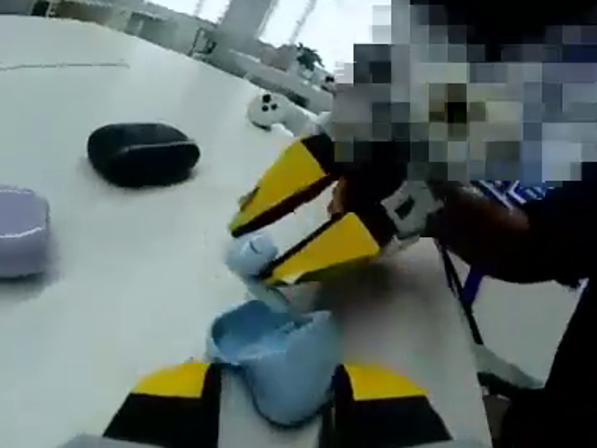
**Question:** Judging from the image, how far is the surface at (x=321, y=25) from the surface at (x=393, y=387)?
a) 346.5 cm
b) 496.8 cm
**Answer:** b)

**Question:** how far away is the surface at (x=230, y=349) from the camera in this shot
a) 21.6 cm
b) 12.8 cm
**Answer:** b)

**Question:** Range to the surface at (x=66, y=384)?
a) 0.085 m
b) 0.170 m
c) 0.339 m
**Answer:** a)

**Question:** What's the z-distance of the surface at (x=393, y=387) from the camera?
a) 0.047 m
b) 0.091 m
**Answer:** b)

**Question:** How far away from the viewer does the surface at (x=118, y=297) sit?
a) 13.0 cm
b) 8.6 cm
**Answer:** a)

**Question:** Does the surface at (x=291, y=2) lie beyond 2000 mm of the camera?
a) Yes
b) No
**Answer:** a)

